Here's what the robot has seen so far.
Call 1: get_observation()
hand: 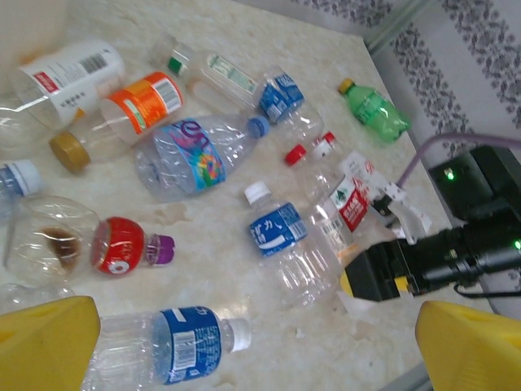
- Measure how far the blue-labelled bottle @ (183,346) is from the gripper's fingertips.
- 8.2 in away.
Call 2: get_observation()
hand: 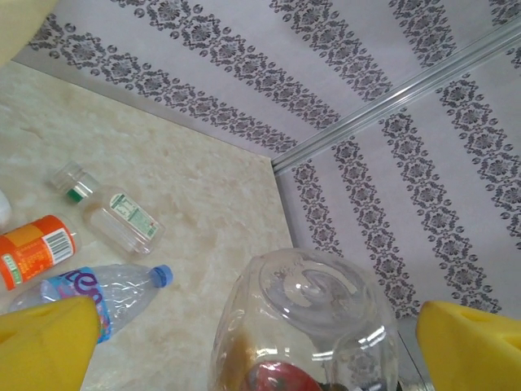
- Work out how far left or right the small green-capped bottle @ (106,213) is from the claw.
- Roughly 7.9 in to the left.
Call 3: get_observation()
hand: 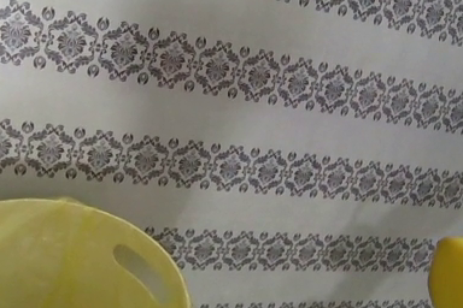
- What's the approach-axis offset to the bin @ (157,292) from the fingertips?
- Still 11.2 in.
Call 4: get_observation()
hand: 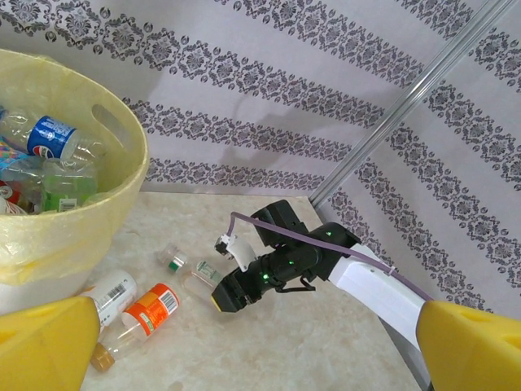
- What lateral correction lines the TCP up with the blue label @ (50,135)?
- About 10.7 in to the left, I think.
